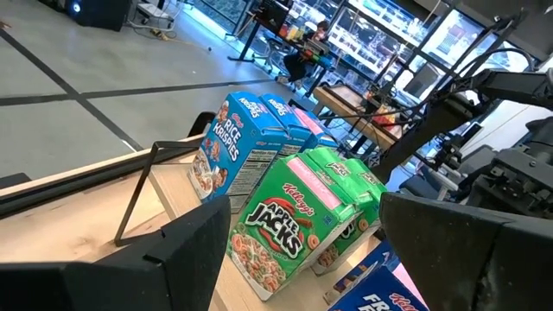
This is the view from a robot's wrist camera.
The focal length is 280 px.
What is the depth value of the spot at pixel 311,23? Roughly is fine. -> approx. 3.9 m
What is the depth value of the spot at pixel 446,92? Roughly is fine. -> approx. 0.6 m
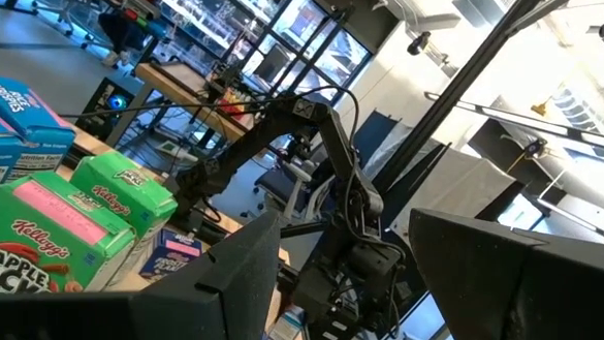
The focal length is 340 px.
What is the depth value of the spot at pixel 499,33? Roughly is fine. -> approx. 0.8 m
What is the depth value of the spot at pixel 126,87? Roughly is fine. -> approx. 2.3 m
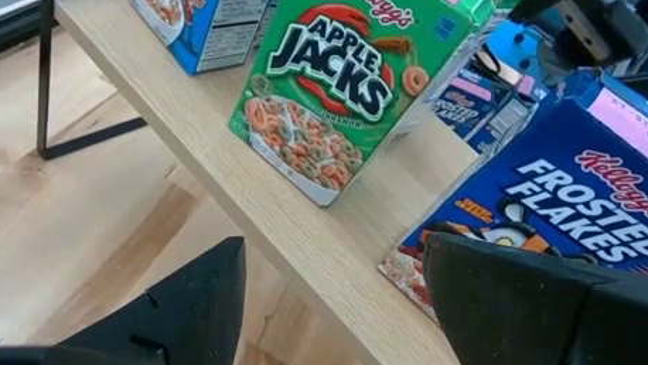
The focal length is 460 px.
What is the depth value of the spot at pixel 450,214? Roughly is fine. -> approx. 0.2 m
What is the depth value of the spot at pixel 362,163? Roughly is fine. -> approx. 0.2 m
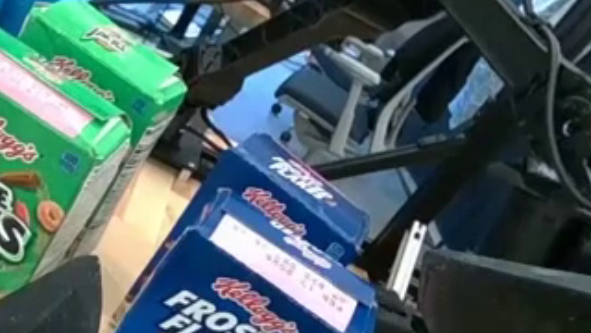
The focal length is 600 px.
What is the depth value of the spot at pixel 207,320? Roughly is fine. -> approx. 0.2 m
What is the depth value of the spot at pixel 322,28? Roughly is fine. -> approx. 0.6 m
